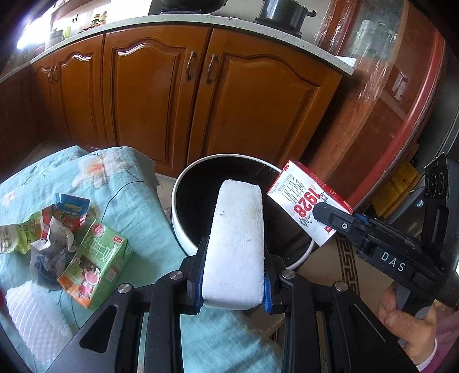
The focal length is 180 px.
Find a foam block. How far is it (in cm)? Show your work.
Location: (235, 246)
Opposite edges: (208, 242), (264, 247)
Size in pixels = √((264 − 208)² + (247 − 242)²) = 56 px
Physical size ≈ 3.1 cm
Distance from the camera = focal length × physical size / size in pixels = 180 × 3.1 / 56 = 10.0 cm
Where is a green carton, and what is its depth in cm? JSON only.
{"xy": [95, 259], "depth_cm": 12.4}
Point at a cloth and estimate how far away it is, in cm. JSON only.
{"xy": [137, 200], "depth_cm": 21.6}
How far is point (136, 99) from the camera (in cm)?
52.7
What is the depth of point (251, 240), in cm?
9.9
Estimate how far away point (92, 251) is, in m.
0.129
